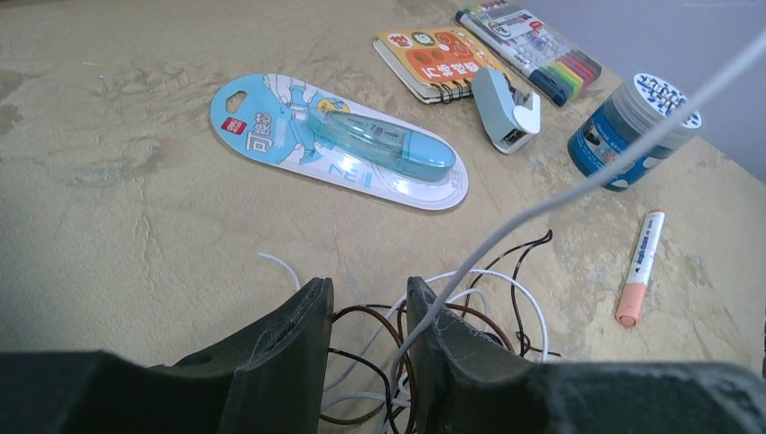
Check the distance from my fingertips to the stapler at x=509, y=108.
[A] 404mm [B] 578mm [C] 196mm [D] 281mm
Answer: C
